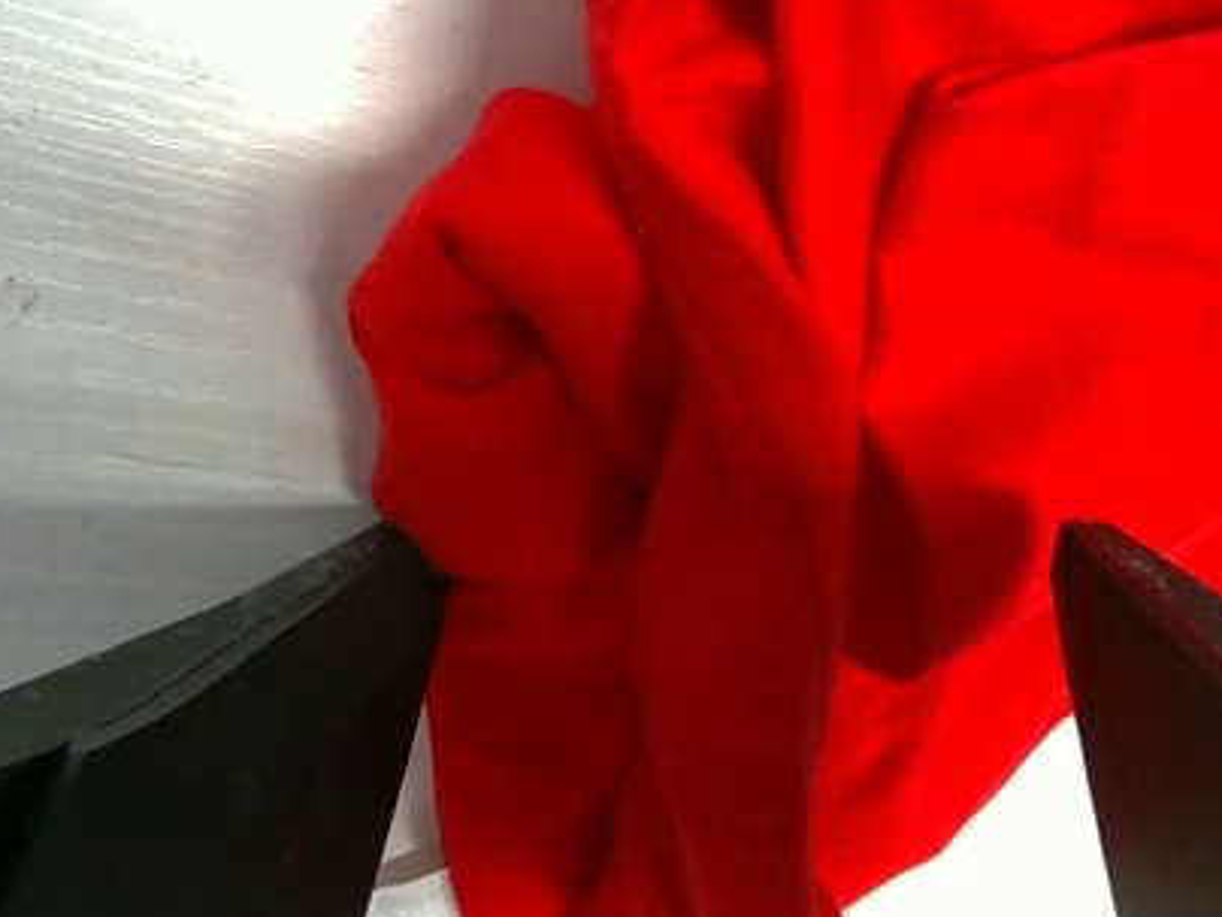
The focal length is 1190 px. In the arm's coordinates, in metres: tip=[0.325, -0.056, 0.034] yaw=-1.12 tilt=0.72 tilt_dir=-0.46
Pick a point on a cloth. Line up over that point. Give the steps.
Cloth: at (1020, 183)
Where the gripper would land: (742, 547)
Gap right in the picture ≈ 0.039 m
Gap up in the picture ≈ 0.041 m
Picture right, in the arm's axes = (cos(yaw), sin(yaw)) = (cos(-1.12), sin(-1.12)) = (0.436, -0.900)
Picture up, in the arm's axes = (-sin(yaw), cos(yaw)) = (0.900, 0.436)
Move = gap right * picture right + gap up * picture up = 0.039 * (0.436, -0.900) + 0.041 * (0.900, 0.436) = (0.054, -0.017) m
New position = tip + move = (0.325, -0.056) + (0.054, -0.017) = (0.379, -0.073) m
Length of the move = sqrt(0.054^2 + (-0.017)^2) = 0.057 m
Already lined up (within 0.02 m)? 0.057 >= 0.02, so no
